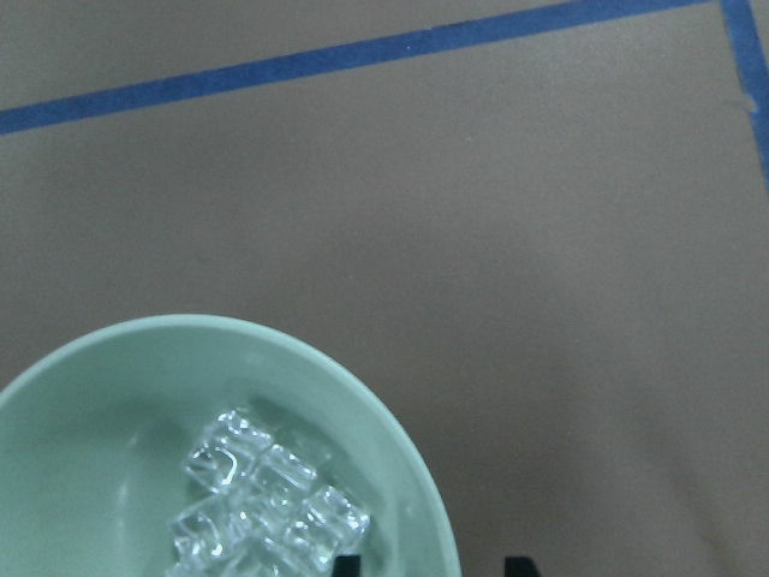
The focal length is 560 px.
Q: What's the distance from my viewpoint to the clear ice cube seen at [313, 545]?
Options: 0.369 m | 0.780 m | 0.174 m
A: 0.174 m
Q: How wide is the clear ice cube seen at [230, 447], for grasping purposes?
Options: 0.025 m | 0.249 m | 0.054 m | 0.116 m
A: 0.025 m
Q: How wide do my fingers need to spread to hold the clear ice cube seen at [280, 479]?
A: 0.018 m.
